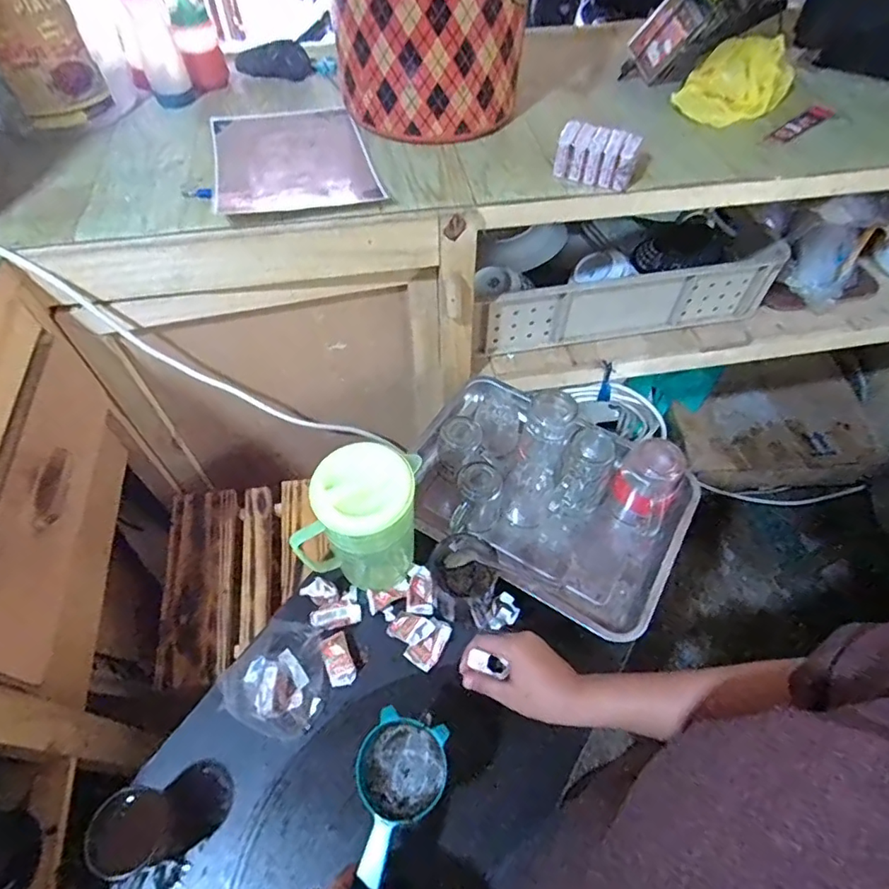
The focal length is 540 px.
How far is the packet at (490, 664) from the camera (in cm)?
55.1
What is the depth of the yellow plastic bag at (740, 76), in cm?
82.0
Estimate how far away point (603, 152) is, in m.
0.70
